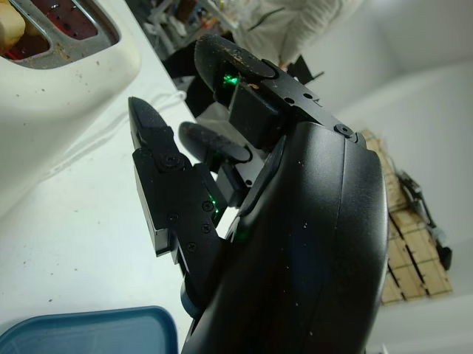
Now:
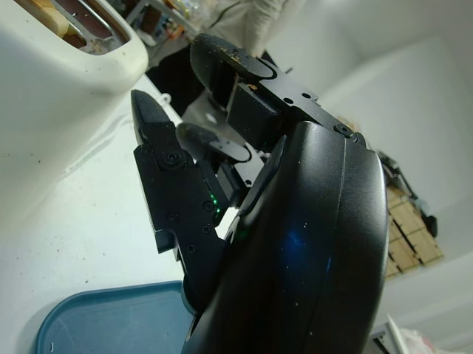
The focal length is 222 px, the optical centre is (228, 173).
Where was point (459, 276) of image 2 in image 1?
[464, 313]
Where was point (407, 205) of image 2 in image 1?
[423, 232]
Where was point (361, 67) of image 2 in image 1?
[397, 80]
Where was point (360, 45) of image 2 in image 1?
[399, 57]
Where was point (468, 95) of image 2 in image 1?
out of view
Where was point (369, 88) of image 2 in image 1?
[402, 104]
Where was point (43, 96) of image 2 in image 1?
out of view
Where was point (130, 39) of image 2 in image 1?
[120, 39]
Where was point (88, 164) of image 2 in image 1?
[78, 164]
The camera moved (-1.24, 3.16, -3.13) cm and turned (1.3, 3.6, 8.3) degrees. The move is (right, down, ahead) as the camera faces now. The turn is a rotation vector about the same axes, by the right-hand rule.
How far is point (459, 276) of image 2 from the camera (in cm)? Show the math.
Match in image 1: (464, 313)
Lens distortion: too large to triangulate
Estimated depth ≈ 259.8 cm
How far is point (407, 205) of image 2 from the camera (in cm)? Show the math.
Match in image 1: (423, 232)
Lens distortion: small
Corrected for the turn = (423, 232) rotated by (-1.3, -3.6, -8.3) degrees = (407, 208)
Parallax in y = 208 - 205 = 3 px, too small to triangulate
Estimated depth ≈ 272.1 cm
